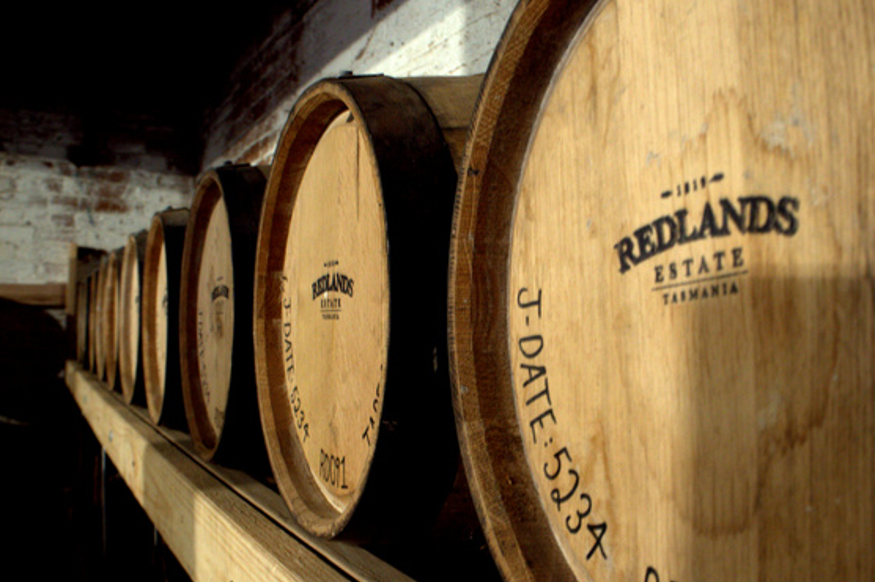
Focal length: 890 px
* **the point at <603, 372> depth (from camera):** 22 in
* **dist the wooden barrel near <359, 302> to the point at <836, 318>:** 19 in
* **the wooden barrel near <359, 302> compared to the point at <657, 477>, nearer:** The point at <657, 477>
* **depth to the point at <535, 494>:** 24 in
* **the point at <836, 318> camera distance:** 17 in
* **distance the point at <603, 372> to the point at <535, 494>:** 5 in
